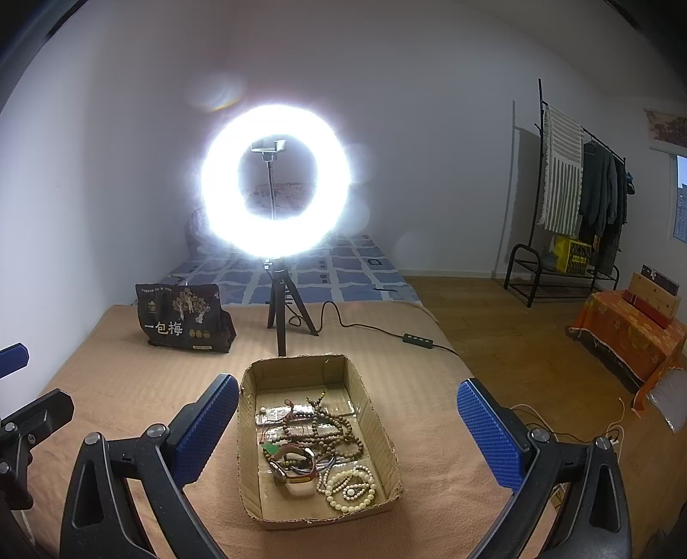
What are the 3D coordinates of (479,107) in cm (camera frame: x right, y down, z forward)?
(101.6, -144.8, 141.6)

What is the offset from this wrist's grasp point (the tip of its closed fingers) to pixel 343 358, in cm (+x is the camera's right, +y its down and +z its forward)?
(-0.5, 6.3, 30.6)

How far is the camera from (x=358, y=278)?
98.9 cm

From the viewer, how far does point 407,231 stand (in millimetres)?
1811

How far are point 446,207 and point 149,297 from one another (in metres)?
1.87

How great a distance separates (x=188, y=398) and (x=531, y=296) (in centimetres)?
194.6

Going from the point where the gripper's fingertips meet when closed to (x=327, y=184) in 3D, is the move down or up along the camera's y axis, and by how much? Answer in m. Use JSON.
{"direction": "up", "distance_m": 0.229}

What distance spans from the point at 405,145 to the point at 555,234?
1427 millimetres

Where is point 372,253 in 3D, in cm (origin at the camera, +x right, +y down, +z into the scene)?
(13.8, -23.4, 133.7)

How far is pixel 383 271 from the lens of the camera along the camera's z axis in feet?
3.53

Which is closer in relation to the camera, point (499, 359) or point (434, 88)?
point (499, 359)

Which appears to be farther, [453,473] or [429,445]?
[429,445]

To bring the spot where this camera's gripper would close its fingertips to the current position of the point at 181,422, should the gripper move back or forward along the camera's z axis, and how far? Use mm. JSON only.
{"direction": "back", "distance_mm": 57}

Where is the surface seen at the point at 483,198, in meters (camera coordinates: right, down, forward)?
(1.068, -0.779, 1.747)

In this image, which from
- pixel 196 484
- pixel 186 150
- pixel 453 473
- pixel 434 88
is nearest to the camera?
pixel 196 484

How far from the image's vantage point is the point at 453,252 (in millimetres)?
1920

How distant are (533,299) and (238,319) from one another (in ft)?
6.55

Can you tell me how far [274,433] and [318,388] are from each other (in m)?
0.12

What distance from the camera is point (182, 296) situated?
479 millimetres

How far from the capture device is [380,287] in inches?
35.50

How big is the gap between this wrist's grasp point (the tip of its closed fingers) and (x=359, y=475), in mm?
242

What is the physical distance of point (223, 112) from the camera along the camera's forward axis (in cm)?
127.0

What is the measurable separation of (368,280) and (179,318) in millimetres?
663

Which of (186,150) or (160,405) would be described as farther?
(186,150)

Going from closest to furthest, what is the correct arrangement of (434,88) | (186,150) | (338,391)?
(338,391) < (186,150) < (434,88)

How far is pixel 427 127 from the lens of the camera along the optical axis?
4.882 feet

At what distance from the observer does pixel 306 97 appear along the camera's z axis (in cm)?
132.4
